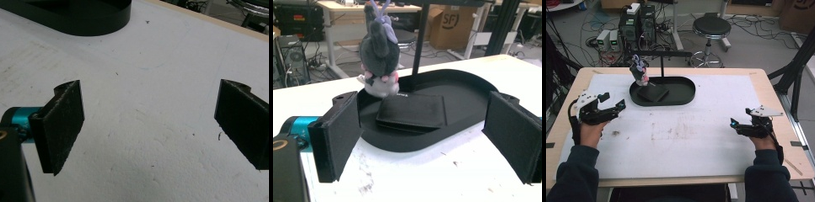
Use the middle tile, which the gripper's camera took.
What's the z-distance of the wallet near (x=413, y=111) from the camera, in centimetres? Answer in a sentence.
The depth of the wallet near (x=413, y=111) is 30.4 centimetres.

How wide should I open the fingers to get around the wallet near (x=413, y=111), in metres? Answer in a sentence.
A grasp on the wallet near (x=413, y=111) requires a jaw opening of about 0.112 metres.

